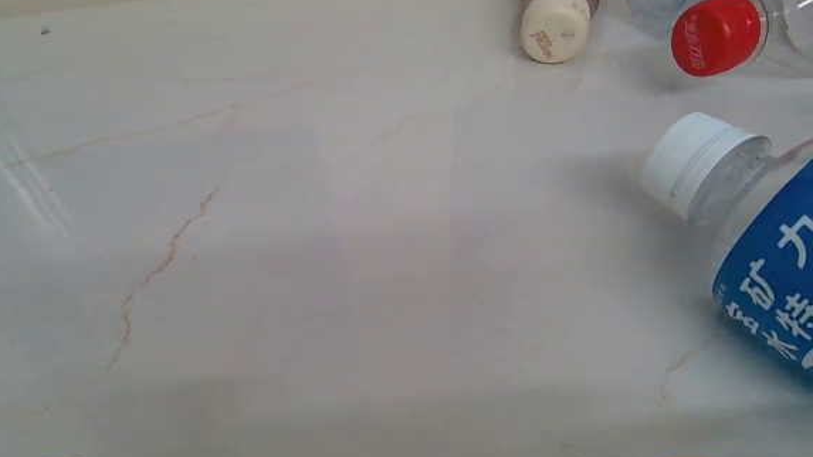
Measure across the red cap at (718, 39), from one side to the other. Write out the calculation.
True span ≈ 2.9 cm
Edge pixels: (705, 0), (729, 70)
Span in the image = √((729 - 705)² + (70 - 0)²) = 74 px
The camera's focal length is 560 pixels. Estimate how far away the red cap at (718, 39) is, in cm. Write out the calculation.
Distance from the camera = focal length × true span / span in the image = 560 × 2.9 / 74 = 21.9 cm
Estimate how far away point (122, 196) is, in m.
0.25
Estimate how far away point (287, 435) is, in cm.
17.0
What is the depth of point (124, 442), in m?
0.17
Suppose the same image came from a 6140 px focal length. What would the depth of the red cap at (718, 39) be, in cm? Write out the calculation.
Distance from the camera = focal length × true span / span in the image = 6140 × 2.9 / 74 = 240.6 cm
